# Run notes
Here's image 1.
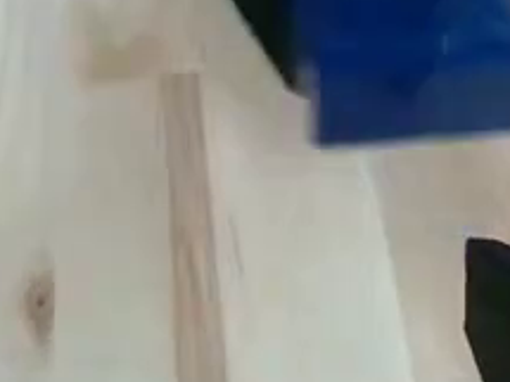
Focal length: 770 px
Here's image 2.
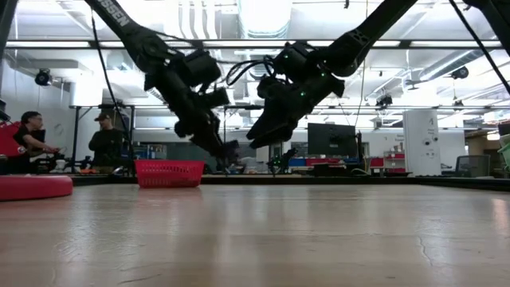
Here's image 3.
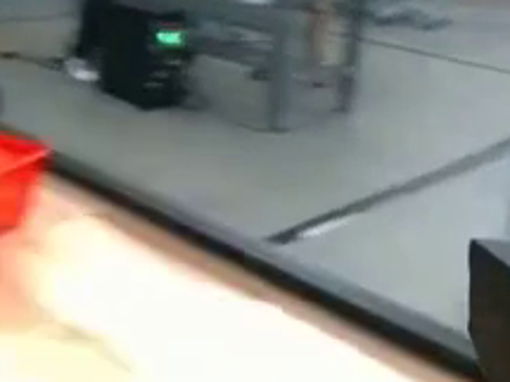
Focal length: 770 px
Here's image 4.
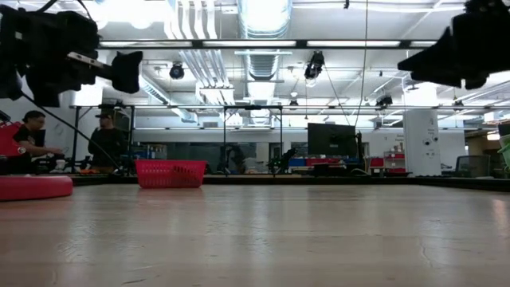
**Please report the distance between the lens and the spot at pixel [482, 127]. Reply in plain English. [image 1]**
About 119 millimetres.

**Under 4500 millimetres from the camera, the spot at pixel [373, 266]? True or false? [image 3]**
true

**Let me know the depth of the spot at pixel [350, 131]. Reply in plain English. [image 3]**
3709 millimetres or so.

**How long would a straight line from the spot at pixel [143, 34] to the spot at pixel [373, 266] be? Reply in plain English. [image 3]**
roughly 1810 millimetres

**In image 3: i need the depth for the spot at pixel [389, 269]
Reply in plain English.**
I'd say 2430 millimetres.

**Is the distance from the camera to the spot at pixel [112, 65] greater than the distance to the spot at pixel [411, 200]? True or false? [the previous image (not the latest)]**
true

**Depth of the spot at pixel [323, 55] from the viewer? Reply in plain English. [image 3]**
Its depth is about 4017 millimetres.

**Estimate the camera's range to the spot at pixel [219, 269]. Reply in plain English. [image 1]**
About 205 millimetres from the camera.

